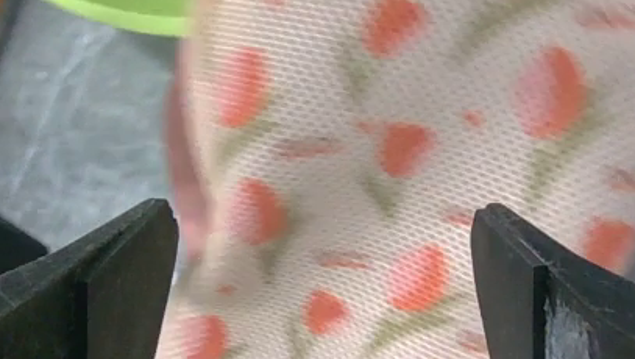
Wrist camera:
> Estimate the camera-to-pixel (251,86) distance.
9.4 inches.
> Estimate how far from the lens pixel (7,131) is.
21.5 inches.
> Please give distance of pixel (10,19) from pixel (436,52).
17.8 inches.
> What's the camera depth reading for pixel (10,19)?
21.8 inches.
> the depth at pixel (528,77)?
8.4 inches.
